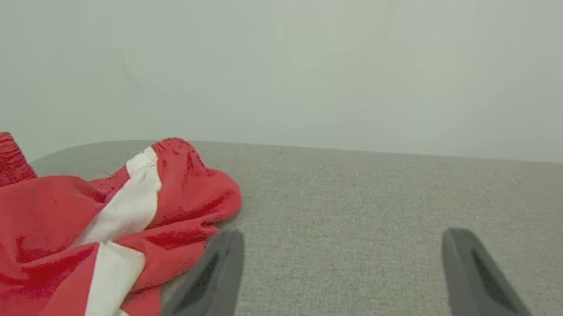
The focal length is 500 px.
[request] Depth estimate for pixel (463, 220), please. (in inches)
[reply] 13.0
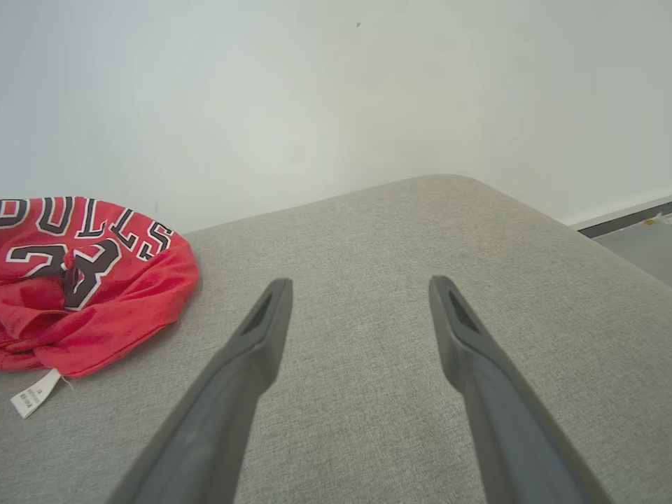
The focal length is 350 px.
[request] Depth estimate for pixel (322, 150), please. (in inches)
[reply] 23.5
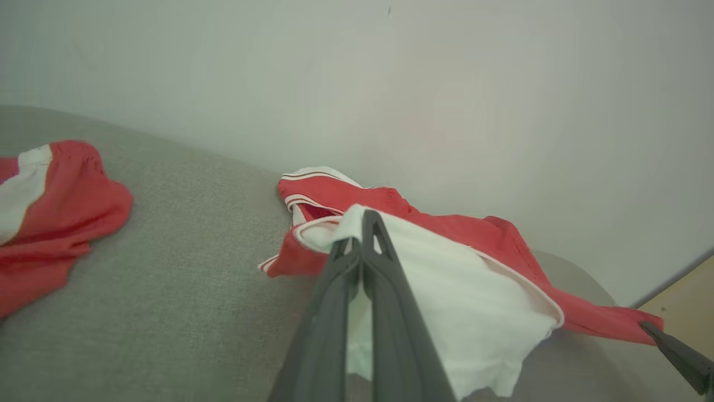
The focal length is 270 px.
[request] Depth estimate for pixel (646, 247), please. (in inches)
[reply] 32.4
